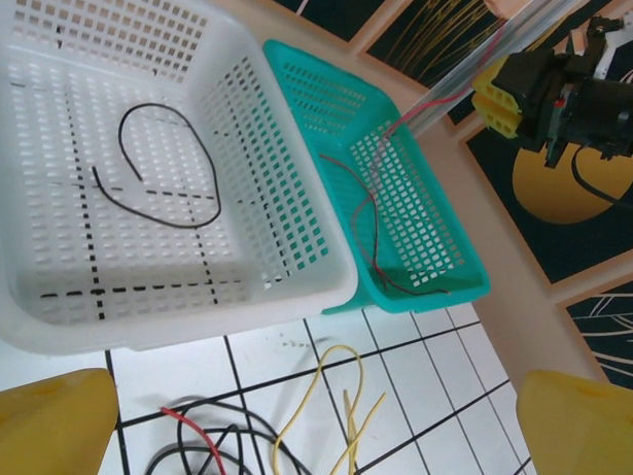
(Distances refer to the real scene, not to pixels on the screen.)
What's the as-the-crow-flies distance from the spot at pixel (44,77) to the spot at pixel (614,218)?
About 77.0 cm

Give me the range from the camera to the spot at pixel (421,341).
About 55.2 cm

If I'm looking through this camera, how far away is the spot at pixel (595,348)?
About 64.3 cm

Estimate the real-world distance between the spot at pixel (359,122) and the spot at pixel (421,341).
About 34.7 cm

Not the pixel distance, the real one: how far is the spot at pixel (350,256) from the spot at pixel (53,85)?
About 31.6 cm

